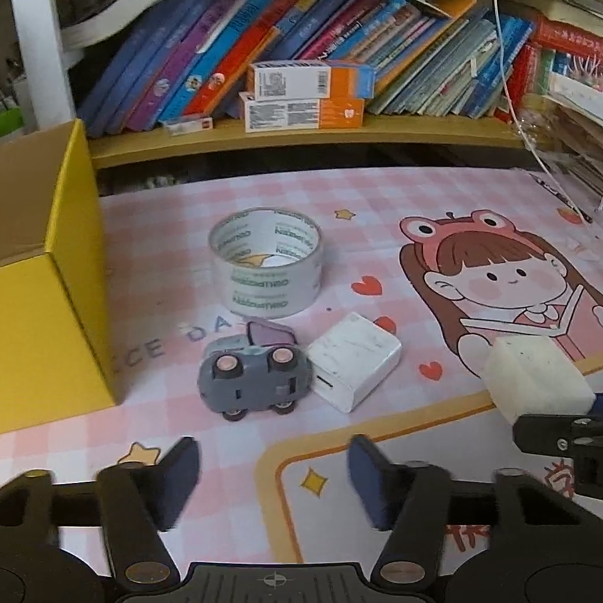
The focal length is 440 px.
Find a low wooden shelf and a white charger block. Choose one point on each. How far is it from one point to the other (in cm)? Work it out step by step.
Low wooden shelf: at (306, 133), depth: about 47.2 cm
White charger block: at (353, 367), depth: about 24.6 cm
Difference in the image plane: about 26.0 cm
Depth difference = 47.2 - 24.6 = 22.6 cm
Distance = sqrt(difference in the image plane^2 + depth difference^2) = sqrt(26.0^2 + 22.6^2) = 34.4 cm
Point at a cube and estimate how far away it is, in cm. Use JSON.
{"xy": [536, 379], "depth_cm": 18.5}
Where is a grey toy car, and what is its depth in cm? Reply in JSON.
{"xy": [254, 379], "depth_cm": 23.4}
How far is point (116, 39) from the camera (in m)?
0.408
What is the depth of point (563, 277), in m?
0.353
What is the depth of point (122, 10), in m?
0.338
